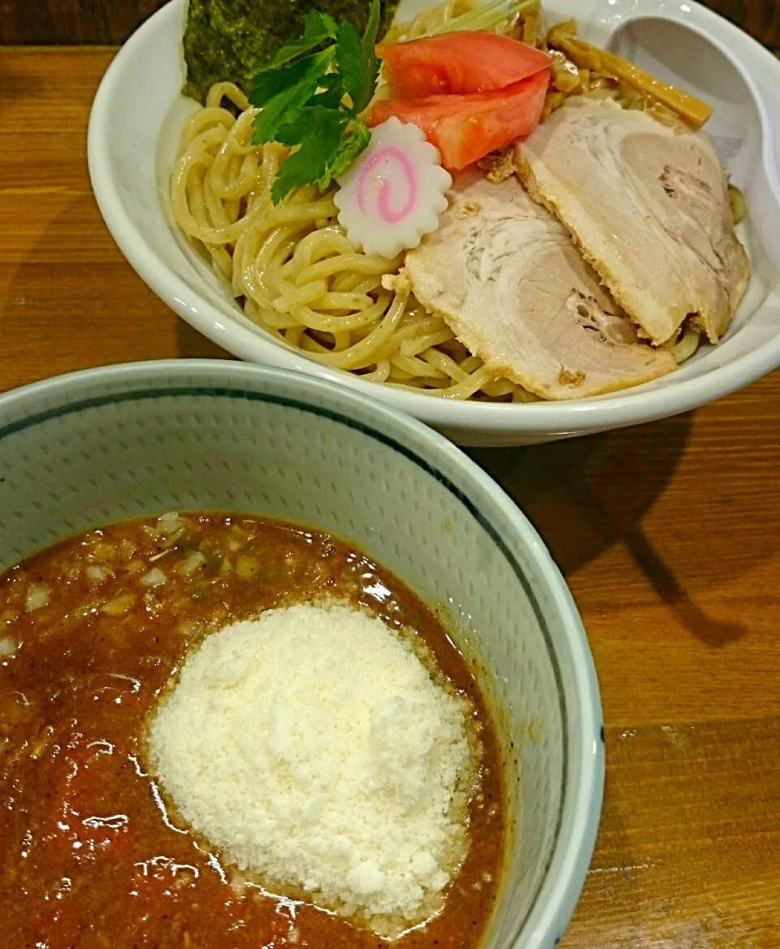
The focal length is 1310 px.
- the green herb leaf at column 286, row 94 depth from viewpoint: 38.7 cm
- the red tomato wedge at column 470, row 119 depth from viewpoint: 39.2 cm
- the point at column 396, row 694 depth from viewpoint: 31.8 cm
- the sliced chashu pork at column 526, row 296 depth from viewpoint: 39.0 cm
